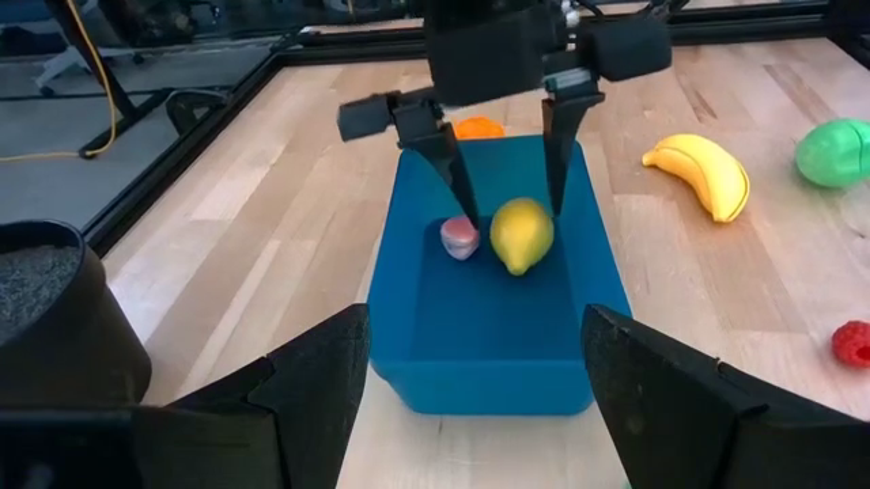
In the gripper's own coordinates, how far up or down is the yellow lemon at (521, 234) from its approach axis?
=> down: 3.4 centimeters
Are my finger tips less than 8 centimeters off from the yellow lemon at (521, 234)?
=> no
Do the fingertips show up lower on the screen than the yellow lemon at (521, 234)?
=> yes
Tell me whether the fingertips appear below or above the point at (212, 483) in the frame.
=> above
